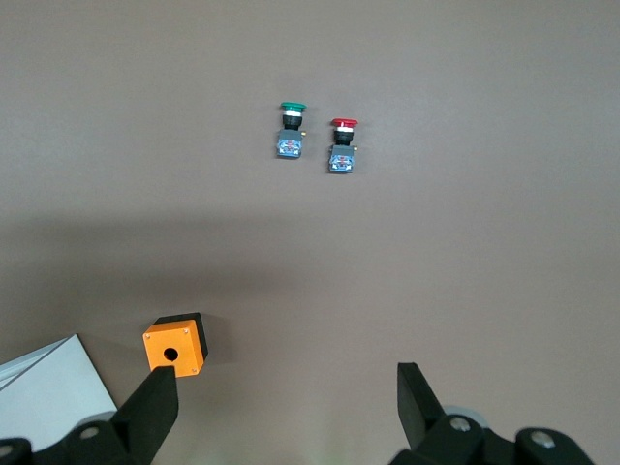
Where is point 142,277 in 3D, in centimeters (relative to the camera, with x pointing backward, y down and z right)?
(-61.2, 7.1, -27.7)

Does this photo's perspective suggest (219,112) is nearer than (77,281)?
Yes

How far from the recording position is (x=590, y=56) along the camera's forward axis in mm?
563

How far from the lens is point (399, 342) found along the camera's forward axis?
2.110 ft

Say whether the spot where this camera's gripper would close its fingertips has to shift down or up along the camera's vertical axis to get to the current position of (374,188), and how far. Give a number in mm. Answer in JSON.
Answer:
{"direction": "up", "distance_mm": 132}

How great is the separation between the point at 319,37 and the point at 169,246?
397 millimetres

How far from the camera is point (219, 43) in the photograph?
55.0 cm

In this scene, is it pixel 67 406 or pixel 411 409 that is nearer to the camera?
pixel 411 409

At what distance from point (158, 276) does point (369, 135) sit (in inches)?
16.06

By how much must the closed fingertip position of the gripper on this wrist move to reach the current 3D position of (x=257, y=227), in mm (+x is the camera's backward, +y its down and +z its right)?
(-437, -71, -77)

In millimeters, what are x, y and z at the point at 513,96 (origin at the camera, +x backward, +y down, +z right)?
(-572, -212, 311)

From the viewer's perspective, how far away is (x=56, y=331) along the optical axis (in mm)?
625

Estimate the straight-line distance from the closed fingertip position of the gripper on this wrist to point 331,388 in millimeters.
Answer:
539

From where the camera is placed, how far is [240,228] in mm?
601

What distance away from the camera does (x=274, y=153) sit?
1.906 feet

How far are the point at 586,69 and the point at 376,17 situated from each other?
0.331 m

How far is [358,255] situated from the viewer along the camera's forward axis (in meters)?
0.613

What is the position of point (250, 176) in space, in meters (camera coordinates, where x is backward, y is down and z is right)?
(-0.587, -0.089, -0.097)

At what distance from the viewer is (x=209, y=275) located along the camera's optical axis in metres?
0.614

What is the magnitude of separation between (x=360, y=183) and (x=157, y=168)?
0.319 meters

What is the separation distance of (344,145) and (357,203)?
9.6cm

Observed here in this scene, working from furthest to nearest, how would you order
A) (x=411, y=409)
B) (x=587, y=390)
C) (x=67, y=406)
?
(x=587, y=390), (x=67, y=406), (x=411, y=409)

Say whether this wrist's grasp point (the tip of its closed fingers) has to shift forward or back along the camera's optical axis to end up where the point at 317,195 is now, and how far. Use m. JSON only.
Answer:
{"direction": "forward", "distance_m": 0.430}

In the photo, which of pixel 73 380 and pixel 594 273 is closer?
pixel 73 380

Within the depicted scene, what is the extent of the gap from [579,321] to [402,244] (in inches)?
13.60

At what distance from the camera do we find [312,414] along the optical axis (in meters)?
0.665

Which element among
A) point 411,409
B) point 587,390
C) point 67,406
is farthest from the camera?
point 587,390
